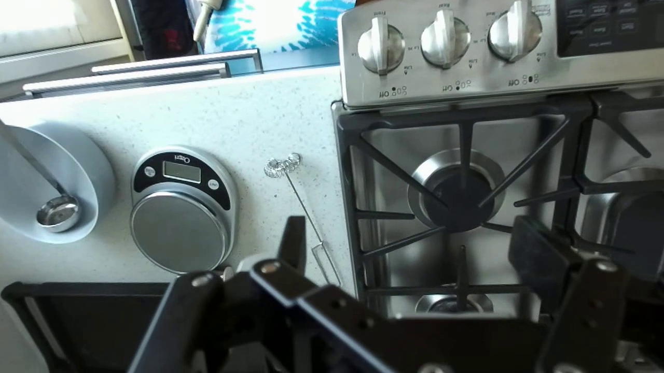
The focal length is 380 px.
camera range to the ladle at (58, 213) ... 55.0 centimeters.
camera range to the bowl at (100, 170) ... 51.4 centimeters.
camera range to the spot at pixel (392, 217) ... 48.9 centimeters.
